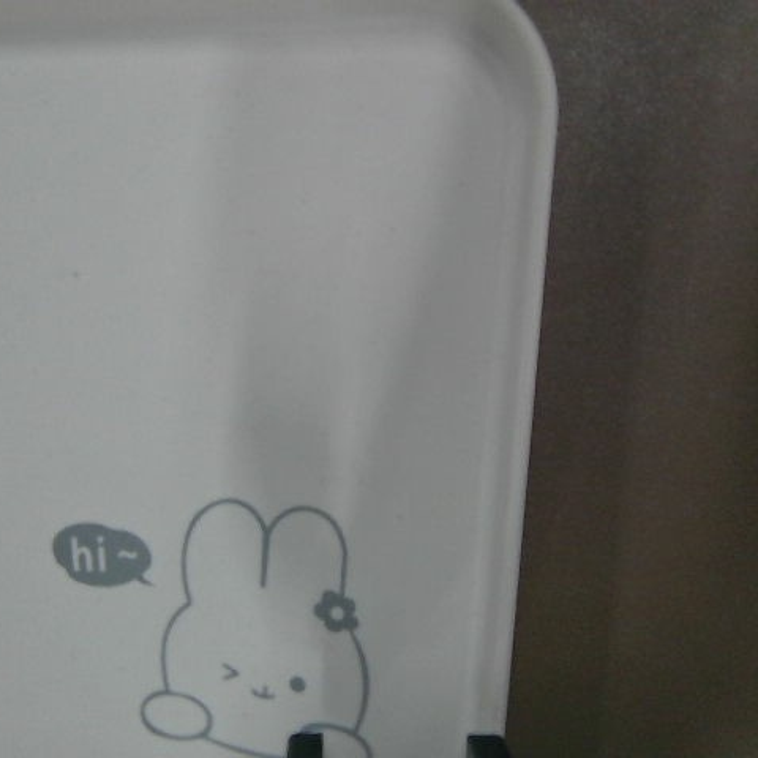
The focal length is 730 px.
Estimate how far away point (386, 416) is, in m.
0.170
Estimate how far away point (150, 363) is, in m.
0.186
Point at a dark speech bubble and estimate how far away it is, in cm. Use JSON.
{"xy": [100, 556], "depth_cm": 19.0}
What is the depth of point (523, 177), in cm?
16.2
